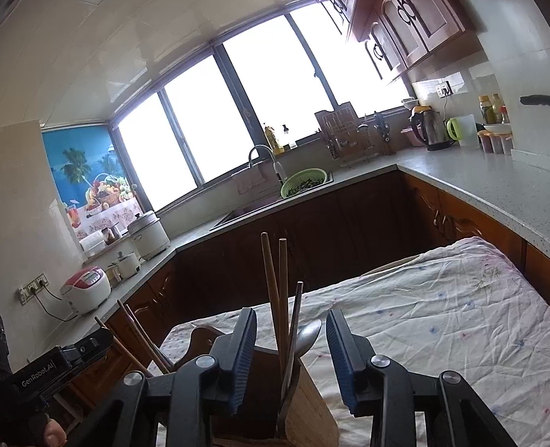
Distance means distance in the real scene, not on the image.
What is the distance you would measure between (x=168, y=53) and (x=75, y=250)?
5.642 feet

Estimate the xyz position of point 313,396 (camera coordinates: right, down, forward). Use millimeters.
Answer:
(31, 144, 169)

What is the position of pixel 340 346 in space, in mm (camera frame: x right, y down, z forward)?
(24, 45, 81)

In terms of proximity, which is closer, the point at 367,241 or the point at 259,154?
the point at 367,241

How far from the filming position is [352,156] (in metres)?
1.52

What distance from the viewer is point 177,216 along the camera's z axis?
2.17 m

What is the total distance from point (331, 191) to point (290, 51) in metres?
1.36

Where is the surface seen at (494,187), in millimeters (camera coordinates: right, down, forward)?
(542, -110, 435)

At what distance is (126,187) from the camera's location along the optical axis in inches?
84.89

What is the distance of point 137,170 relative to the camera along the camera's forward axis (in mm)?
2279

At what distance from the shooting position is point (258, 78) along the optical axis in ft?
5.98

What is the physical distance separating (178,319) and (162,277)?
0.902 feet

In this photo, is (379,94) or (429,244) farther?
(379,94)

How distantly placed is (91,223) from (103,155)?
0.75 meters

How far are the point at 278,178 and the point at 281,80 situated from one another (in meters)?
0.85

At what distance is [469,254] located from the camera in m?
0.36

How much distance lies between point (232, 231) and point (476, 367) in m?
1.34

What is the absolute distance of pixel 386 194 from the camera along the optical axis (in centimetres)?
117.4

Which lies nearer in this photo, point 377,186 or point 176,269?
point 377,186

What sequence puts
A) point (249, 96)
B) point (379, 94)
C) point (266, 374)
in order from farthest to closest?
point (249, 96) > point (379, 94) > point (266, 374)

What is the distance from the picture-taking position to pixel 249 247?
143.5 cm

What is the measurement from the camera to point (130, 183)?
7.282 ft

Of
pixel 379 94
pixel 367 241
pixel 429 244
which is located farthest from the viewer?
pixel 379 94
